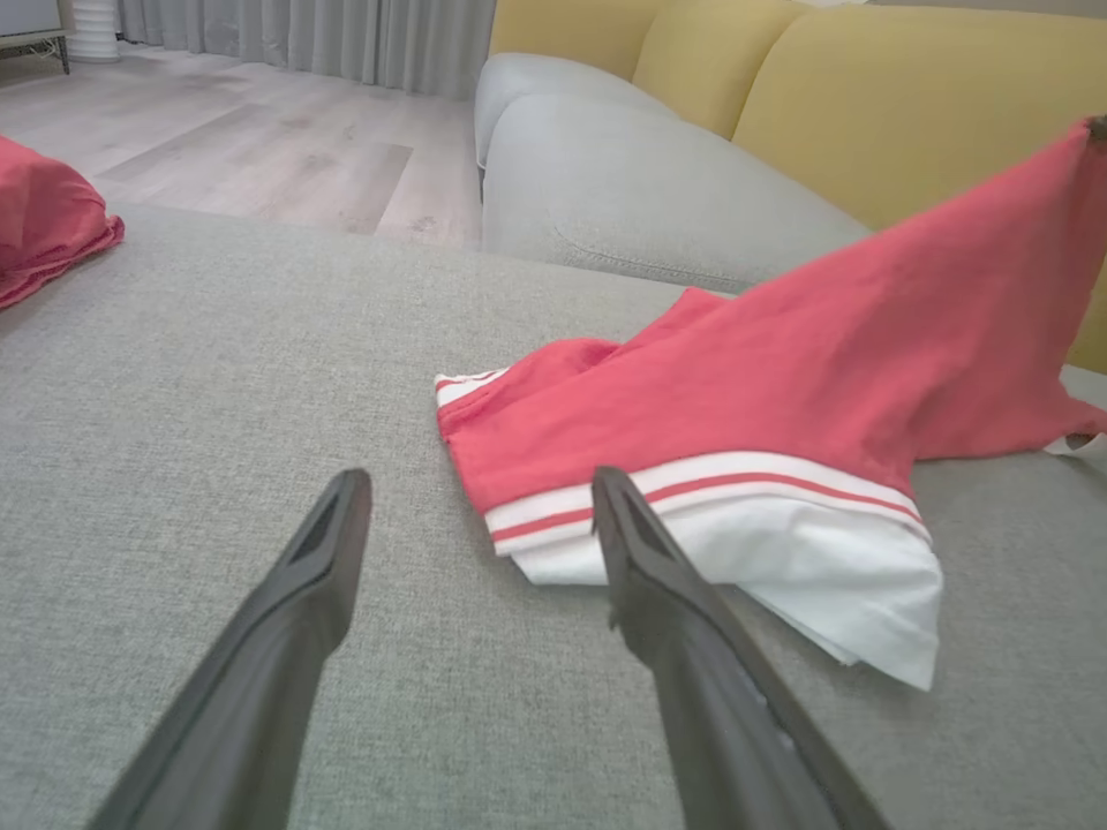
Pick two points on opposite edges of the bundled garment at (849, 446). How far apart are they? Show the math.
Physical size ≈ 14.6 cm
Edge pixels: (784, 277), (933, 660)
Apparent size = √((933 − 784)² + (660 − 277)²) = 411 px
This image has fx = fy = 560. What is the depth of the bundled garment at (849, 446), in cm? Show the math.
Depth = focal length × physical size ÷ apparent size = 560 × 14.6 ÷ 411 = 19.9 cm
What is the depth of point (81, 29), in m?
2.38
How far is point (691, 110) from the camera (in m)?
1.66
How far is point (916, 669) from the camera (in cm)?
16.0
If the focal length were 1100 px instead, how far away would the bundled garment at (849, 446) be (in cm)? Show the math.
Depth = focal length × physical size ÷ apparent size = 1100 × 14.6 ÷ 411 = 39.1 cm
